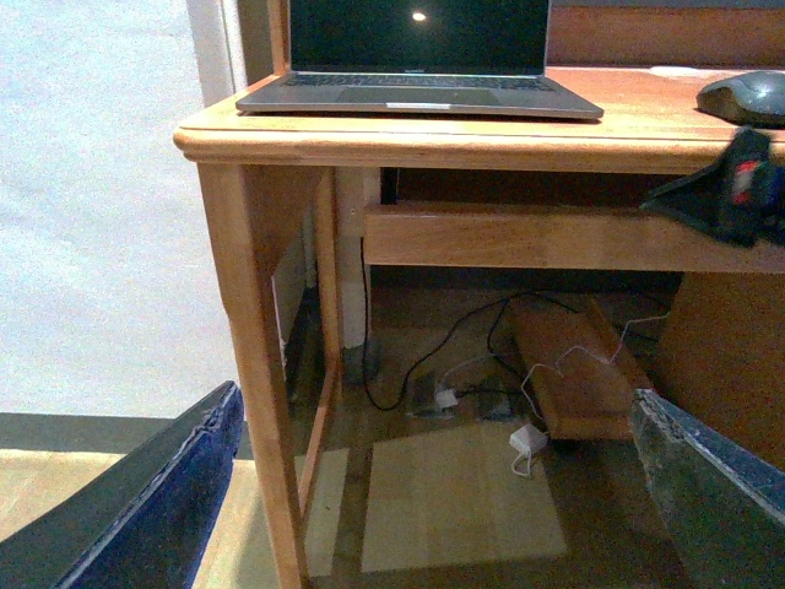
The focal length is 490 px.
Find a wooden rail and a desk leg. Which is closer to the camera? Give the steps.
Wooden rail: pixel (528, 237), depth ≈ 38.6 cm
Desk leg: pixel (252, 345), depth ≈ 48.5 cm
Compare the depths: 38.6 < 48.5
Closer: wooden rail
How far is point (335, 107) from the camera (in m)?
0.39
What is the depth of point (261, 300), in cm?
46.4
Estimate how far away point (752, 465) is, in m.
0.08
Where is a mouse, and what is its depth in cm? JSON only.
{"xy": [747, 98], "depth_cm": 39.2}
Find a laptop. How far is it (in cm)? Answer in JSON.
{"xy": [417, 63], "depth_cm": 55.9}
